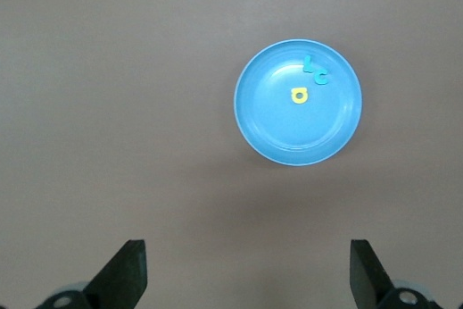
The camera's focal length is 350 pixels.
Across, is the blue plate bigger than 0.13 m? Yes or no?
yes
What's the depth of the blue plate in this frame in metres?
0.551
